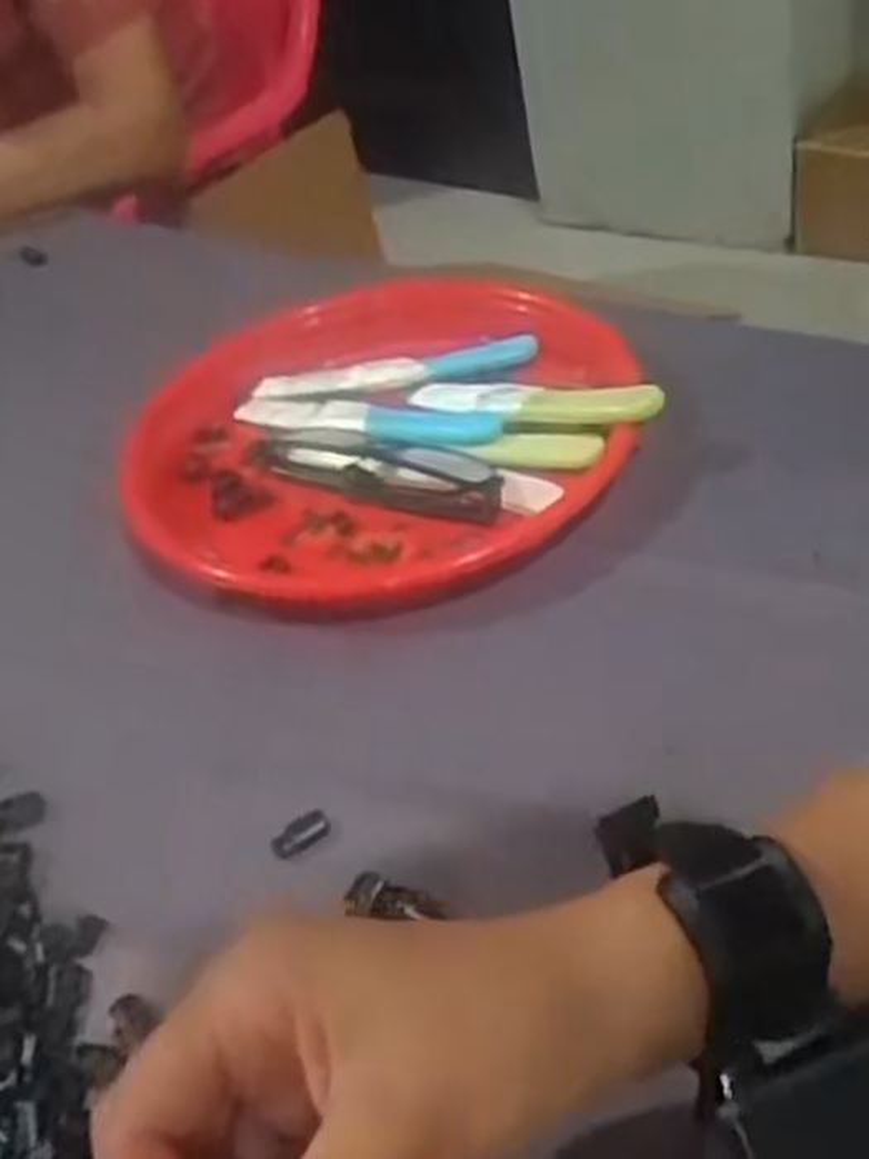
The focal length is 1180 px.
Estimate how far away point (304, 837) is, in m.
0.434
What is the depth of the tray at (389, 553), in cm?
60.5
